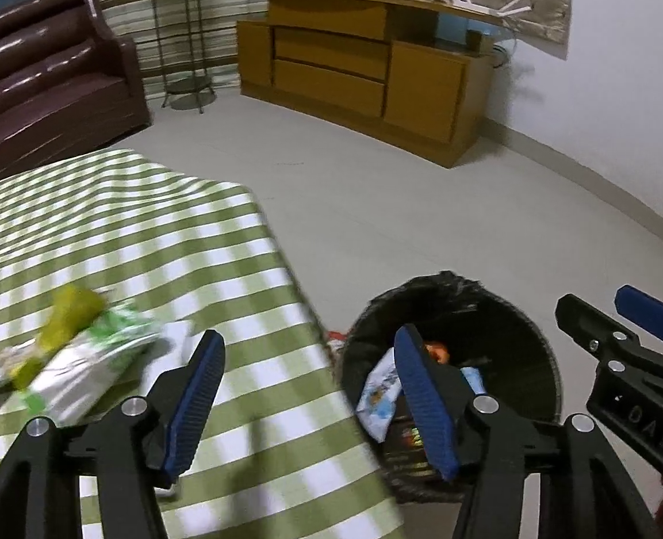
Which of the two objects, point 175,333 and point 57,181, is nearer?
point 175,333

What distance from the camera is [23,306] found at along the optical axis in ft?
0.560

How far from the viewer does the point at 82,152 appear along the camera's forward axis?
1.343m

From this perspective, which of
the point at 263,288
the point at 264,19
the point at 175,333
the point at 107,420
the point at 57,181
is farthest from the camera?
the point at 264,19

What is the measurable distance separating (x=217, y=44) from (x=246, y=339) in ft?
6.999

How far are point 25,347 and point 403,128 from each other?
1455 millimetres

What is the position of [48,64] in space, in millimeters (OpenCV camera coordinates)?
(-1543, -1109, 1212)

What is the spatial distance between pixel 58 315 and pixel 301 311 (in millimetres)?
129

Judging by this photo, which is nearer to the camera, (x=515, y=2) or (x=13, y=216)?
(x=13, y=216)

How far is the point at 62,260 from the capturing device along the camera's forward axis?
0.646ft

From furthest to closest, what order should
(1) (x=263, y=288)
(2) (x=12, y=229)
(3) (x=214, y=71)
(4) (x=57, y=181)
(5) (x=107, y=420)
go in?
(3) (x=214, y=71) → (4) (x=57, y=181) → (2) (x=12, y=229) → (1) (x=263, y=288) → (5) (x=107, y=420)

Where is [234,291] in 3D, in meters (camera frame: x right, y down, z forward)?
(-0.053, 0.013, 0.189)

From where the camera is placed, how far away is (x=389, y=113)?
4.456 ft

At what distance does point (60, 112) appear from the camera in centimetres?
114.1

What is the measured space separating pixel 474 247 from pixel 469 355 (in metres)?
0.772

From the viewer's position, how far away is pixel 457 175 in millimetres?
1338

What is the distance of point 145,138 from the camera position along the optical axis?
1485mm

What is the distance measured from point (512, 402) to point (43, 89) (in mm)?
2227

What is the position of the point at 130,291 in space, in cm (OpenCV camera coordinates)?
(-12.0, 1.5, 18.8)

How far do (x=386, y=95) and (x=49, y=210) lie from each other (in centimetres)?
134.0

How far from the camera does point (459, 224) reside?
113.4 centimetres

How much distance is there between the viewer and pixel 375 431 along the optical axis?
11.06 inches

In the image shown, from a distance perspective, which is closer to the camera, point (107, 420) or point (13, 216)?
point (107, 420)
